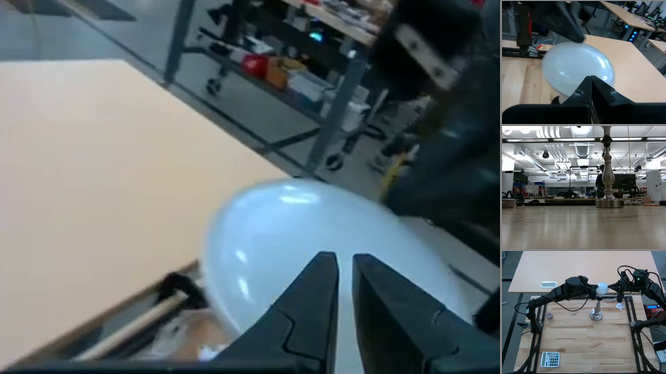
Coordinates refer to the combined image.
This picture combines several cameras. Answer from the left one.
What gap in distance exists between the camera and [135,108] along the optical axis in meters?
1.079

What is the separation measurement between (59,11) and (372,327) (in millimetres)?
3683

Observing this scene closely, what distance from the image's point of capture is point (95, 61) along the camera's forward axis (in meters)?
1.222

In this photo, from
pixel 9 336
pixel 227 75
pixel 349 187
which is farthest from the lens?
pixel 227 75

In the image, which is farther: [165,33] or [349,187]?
[165,33]

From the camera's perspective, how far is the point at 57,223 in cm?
70.3

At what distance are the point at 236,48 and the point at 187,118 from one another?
183.4 centimetres

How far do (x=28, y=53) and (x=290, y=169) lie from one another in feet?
5.248

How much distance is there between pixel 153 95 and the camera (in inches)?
45.81

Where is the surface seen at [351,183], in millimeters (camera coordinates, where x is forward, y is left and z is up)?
(2611, -638, 21)

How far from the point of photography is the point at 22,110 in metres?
0.921

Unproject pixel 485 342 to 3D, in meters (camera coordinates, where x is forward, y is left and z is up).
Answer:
(0.058, -0.034, -0.023)

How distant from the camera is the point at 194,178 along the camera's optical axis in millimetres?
915

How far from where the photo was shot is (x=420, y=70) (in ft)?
0.682

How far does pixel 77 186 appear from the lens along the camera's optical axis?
0.786 meters

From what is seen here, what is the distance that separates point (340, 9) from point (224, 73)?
1.309 metres

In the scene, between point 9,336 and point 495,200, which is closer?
point 495,200
